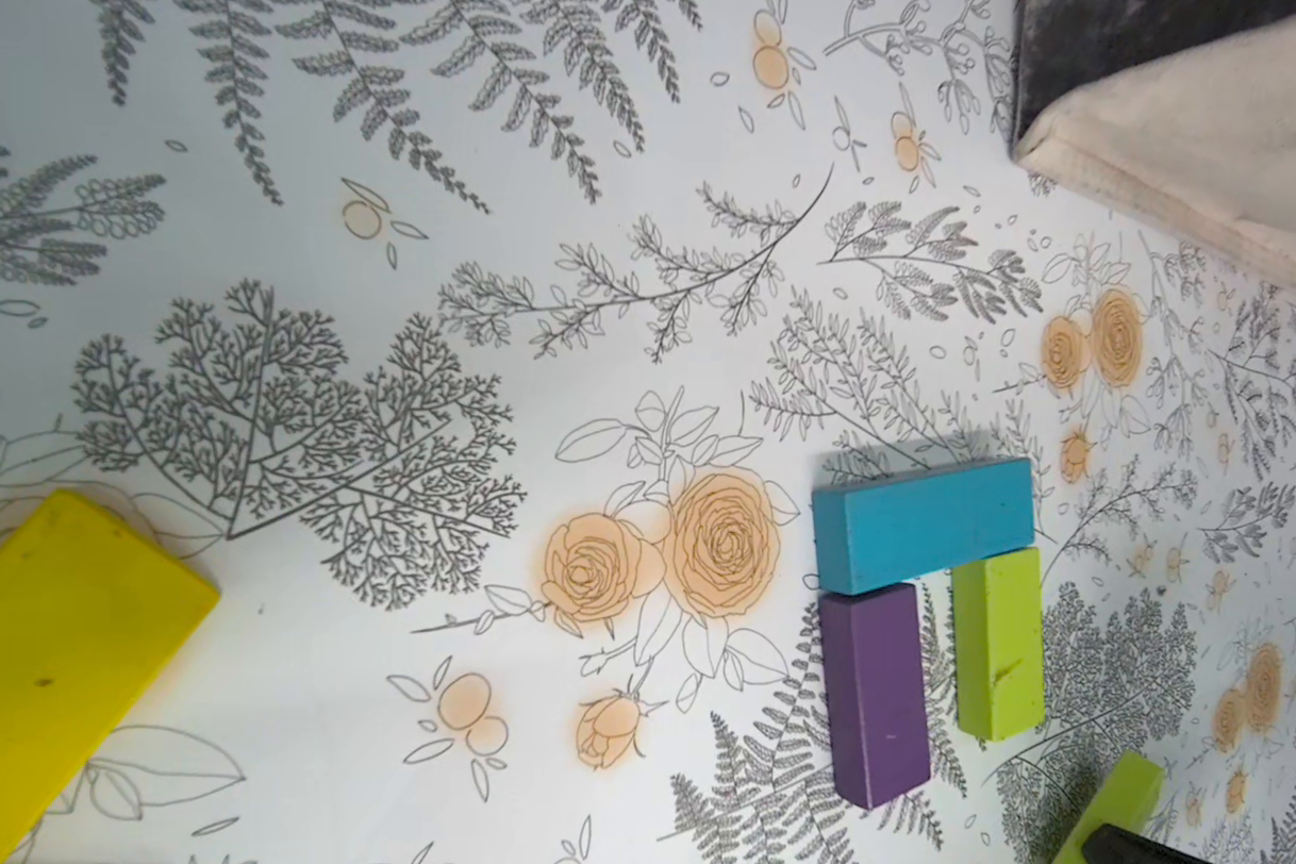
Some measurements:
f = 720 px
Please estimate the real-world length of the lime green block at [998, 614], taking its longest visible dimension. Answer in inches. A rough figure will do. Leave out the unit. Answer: 2
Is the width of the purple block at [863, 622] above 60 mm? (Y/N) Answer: N
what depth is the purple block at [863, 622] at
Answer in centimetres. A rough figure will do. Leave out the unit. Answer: 21
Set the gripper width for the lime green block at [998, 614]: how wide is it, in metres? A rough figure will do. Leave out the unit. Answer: 0.03
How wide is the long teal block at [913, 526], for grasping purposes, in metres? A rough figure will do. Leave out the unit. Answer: 0.03
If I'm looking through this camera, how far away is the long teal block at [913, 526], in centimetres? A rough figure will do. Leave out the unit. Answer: 22
